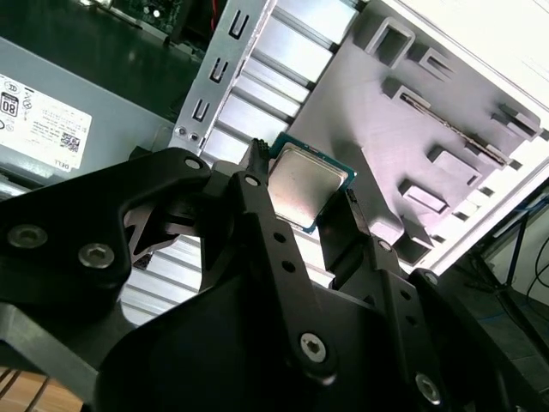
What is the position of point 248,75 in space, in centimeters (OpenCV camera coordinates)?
(-2.5, -12.3, 32.6)

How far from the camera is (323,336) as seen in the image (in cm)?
6.6

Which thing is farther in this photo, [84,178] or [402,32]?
[402,32]

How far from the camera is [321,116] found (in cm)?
34.1

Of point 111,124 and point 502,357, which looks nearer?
point 502,357

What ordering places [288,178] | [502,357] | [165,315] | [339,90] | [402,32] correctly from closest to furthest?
[165,315] → [502,357] → [288,178] → [402,32] → [339,90]

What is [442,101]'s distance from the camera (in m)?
0.329

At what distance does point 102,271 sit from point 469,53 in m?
0.357

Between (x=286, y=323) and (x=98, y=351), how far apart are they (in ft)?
0.111

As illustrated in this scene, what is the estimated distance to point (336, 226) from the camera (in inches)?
5.56

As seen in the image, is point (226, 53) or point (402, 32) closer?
point (226, 53)

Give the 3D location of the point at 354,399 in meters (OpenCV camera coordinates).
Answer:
(0.015, 0.037, 0.064)

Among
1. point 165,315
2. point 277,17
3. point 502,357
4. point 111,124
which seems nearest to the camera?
point 165,315

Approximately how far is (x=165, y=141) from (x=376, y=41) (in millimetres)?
186

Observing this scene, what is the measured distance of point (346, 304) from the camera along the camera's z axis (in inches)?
3.42

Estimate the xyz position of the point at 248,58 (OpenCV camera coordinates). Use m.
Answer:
(-0.024, -0.137, 0.318)

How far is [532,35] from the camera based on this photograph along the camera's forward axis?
0.300m

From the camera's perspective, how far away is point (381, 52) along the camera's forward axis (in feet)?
0.969

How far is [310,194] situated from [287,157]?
0.020m

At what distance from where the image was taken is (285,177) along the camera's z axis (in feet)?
0.470

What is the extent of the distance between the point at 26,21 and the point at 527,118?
448mm

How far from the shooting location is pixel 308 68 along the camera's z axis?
0.321 m

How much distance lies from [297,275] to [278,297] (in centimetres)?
1.1
